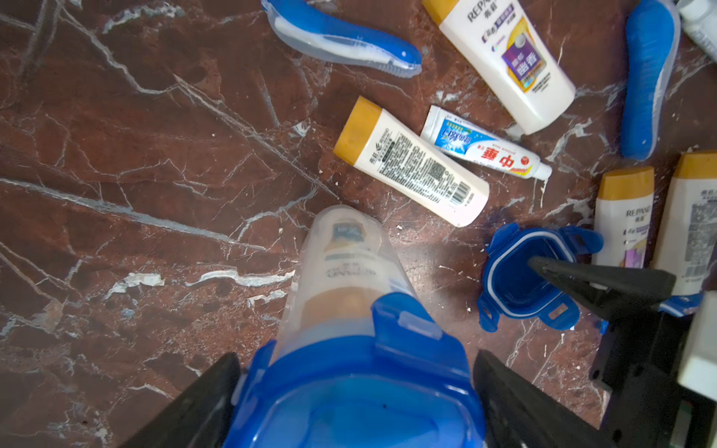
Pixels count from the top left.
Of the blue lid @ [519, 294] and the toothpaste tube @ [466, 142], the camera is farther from the blue lid.
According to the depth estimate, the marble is 7.7 inches from the camera.
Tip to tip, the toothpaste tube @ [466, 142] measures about 4.1 inches.
